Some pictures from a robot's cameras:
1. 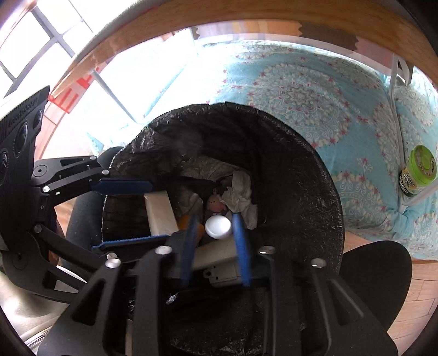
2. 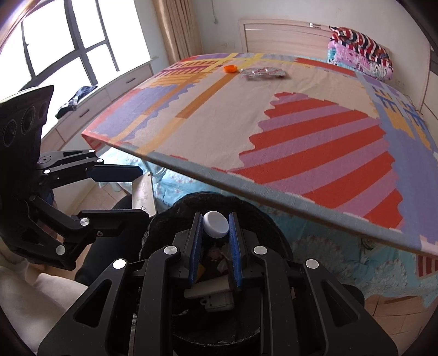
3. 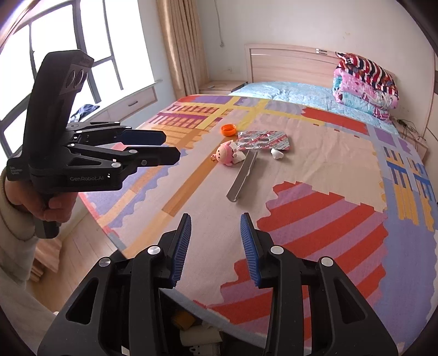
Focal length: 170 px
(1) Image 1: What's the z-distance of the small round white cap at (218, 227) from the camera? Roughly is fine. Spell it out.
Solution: Twelve centimetres
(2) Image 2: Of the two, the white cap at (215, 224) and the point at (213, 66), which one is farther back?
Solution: The point at (213, 66)
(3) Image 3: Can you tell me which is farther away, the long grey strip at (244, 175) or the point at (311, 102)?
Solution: The point at (311, 102)
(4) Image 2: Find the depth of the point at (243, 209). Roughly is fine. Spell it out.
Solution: Twenty-five centimetres
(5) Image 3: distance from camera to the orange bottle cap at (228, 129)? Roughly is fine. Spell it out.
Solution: Thirty-three centimetres
